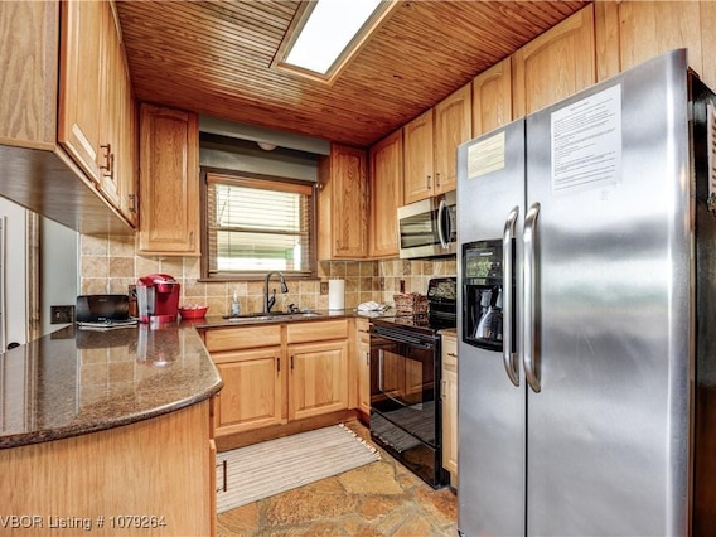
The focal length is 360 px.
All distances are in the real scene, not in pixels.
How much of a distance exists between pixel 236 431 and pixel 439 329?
1565mm

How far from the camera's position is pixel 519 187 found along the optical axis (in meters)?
1.29

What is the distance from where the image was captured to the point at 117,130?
178 cm

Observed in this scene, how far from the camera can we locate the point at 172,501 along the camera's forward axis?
0.85 metres

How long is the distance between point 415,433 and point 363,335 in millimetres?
865

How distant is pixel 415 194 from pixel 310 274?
1.27 metres

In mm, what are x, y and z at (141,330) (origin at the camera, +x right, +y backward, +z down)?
(-1204, -2082, 349)

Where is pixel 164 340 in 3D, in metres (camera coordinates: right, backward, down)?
(-0.90, -1.73, 0.34)

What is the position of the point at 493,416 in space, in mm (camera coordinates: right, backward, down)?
(527, -1381, 573)

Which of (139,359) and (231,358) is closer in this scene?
(139,359)

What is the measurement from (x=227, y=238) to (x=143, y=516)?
2.51m

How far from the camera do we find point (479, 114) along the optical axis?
2.14m

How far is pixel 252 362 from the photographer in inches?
101

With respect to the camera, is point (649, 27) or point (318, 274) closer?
point (649, 27)

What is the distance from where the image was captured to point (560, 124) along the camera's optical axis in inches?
45.5

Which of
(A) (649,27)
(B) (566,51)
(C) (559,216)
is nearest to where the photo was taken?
(C) (559,216)

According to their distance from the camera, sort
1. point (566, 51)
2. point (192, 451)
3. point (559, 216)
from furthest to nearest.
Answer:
1. point (566, 51)
2. point (559, 216)
3. point (192, 451)

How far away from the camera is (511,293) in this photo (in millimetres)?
1251

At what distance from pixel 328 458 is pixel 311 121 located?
7.96ft

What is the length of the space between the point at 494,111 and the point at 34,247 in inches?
118

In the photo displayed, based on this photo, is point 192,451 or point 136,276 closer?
point 192,451

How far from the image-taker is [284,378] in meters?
2.67

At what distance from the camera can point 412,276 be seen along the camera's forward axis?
3181mm
